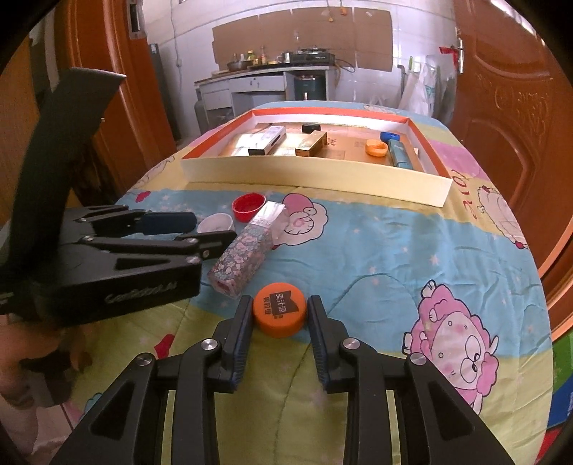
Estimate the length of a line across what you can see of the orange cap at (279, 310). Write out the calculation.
Actual size ≈ 3.0 cm
Edge pixels: (277, 282), (282, 337)
Apparent size = √((282 − 277)² + (337 − 282)²) = 55 px
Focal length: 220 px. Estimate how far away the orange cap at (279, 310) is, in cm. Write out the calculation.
Distance = focal length × actual size ÷ apparent size = 220 × 3.0 ÷ 55 = 12.0 cm
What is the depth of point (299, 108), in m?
0.35
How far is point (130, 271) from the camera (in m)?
0.07
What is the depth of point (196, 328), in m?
0.12
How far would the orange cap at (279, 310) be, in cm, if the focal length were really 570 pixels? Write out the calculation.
Distance = focal length × actual size ÷ apparent size = 570 × 3.0 ÷ 55 = 31.1 cm
